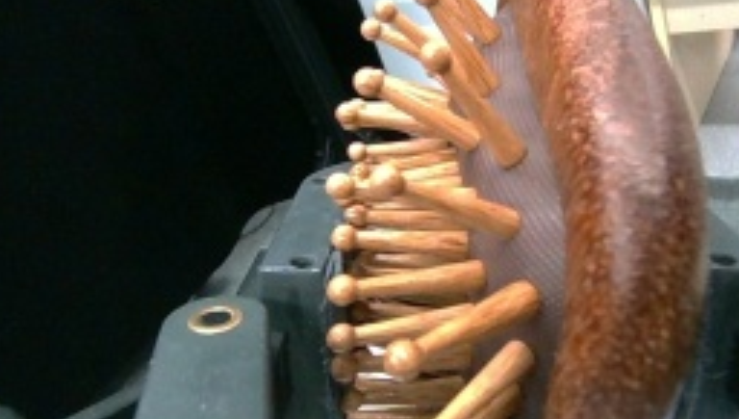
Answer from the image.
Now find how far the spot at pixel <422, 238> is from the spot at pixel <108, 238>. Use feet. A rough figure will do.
5
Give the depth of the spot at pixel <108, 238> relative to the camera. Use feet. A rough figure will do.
5
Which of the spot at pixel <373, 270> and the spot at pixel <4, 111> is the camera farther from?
spot at pixel <4, 111>
